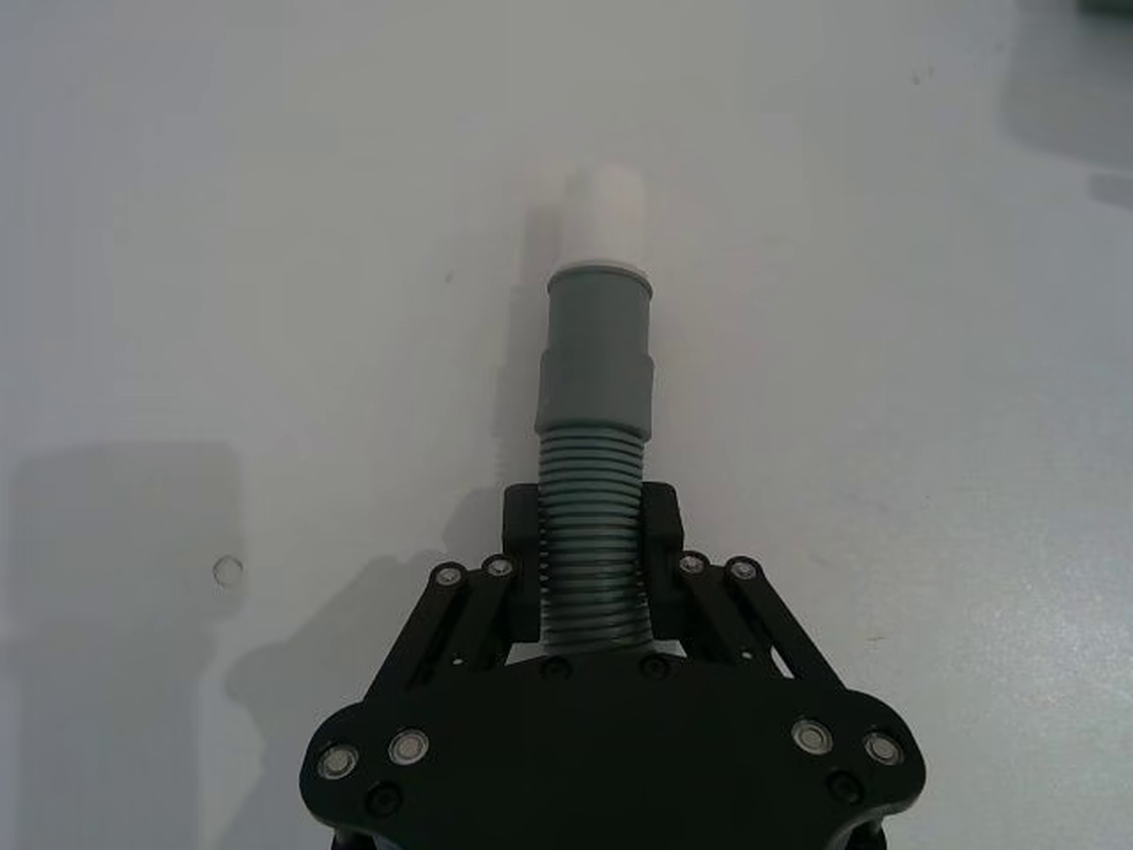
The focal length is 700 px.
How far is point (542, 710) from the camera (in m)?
0.099
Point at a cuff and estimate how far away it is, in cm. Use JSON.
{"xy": [597, 363], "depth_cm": 15.5}
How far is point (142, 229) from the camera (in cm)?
17.7
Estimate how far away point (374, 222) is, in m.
0.183
